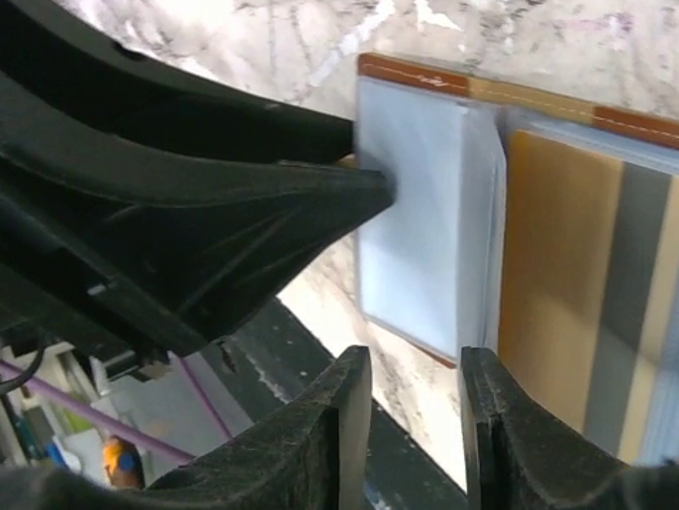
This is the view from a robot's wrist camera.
measured depth of point column 528, row 252 (cm): 17.1
depth margin point column 212, row 430 over point column 668, row 392 (cm): 37.9
depth reading for point column 187, row 59 (cm): 35.0
depth of point column 538, row 227 (cm): 16.4
z offset point column 372, row 336 from point column 124, row 76 (cm): 9.3
